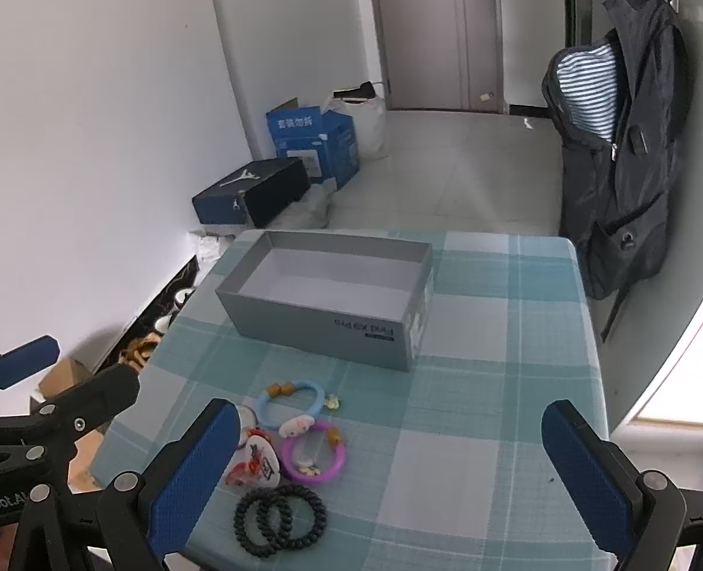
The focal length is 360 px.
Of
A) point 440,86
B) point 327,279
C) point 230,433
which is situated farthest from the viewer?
point 440,86

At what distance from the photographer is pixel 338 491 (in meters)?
0.228

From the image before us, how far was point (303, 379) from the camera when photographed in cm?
30.9

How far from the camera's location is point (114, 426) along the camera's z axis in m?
0.296

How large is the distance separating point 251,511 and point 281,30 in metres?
1.787

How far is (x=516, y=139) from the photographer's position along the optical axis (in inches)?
67.83

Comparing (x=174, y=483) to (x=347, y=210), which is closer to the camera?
(x=174, y=483)

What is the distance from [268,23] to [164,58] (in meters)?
0.621

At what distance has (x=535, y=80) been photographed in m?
1.853

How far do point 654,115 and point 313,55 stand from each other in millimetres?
1764

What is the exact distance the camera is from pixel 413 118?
217.7 centimetres

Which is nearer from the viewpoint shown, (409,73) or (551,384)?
(551,384)

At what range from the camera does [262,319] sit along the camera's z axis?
1.051 feet

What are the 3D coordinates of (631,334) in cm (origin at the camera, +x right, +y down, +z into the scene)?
(49.1, 8.4, 49.7)

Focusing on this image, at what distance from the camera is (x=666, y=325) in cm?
36.3

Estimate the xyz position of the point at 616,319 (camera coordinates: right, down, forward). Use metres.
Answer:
(0.531, 0.065, 0.589)

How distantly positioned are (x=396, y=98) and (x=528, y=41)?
1.034m

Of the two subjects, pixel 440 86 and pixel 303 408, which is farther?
pixel 440 86

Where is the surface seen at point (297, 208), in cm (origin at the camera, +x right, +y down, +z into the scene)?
(-18.6, -25.7, 120.2)

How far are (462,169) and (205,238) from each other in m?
1.097

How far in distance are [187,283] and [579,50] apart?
1215 millimetres

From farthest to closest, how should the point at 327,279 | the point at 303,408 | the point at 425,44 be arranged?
the point at 425,44 > the point at 327,279 > the point at 303,408

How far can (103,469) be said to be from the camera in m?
0.258
